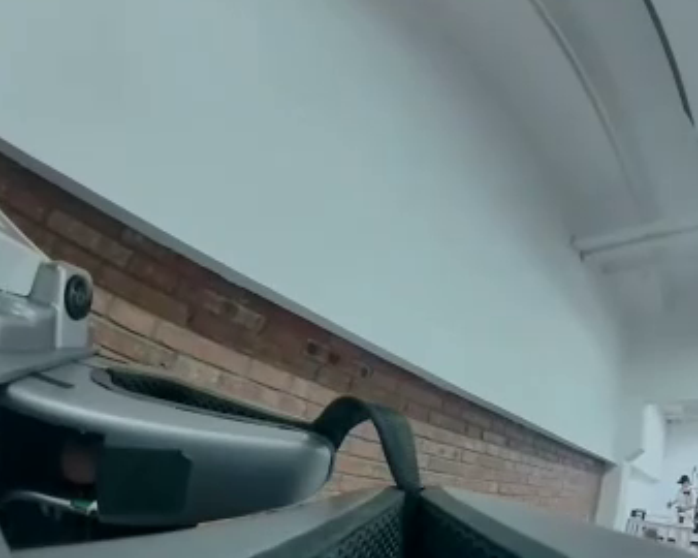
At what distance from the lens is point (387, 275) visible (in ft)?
2.832

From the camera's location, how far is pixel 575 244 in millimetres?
1741

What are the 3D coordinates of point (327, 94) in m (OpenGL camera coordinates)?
(-0.078, 0.538, -0.889)

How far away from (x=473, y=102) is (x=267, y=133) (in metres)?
1.073

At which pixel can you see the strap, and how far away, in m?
[399, 445], 0.094 m

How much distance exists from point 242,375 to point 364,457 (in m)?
0.434

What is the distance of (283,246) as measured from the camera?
72.9 centimetres

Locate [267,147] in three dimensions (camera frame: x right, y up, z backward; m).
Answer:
(-0.200, 0.316, -0.758)

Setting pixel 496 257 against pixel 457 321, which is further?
pixel 496 257

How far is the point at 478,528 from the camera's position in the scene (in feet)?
0.202

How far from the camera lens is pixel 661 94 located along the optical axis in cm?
104.2

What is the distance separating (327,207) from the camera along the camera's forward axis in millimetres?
810

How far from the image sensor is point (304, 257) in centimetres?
74.9

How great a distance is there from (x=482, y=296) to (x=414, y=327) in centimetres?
37.2

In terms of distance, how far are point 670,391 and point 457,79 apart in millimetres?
2928

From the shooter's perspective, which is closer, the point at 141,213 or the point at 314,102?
the point at 141,213

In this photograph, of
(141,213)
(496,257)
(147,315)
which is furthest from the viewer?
(496,257)

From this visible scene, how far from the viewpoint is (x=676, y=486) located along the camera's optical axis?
76.85 inches
